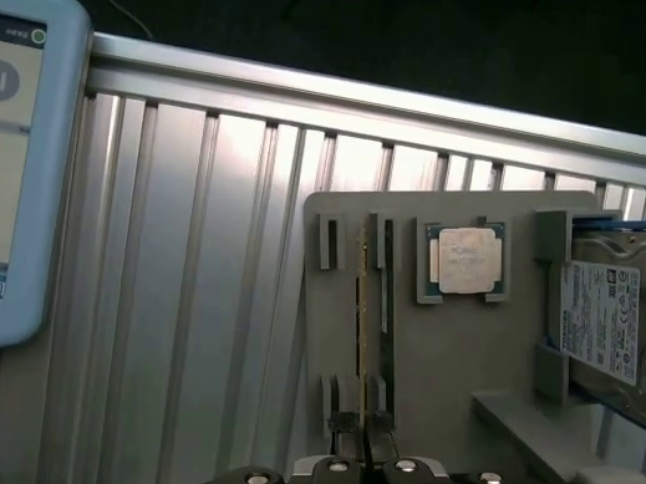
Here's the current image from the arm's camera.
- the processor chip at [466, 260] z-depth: 32.3cm.
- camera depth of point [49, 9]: 29.3cm.
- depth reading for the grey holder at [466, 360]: 33.8cm.
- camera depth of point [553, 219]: 31.7cm.
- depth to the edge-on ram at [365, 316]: 33.3cm.
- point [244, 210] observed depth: 33.6cm.
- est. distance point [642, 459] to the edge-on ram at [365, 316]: 24.8cm.
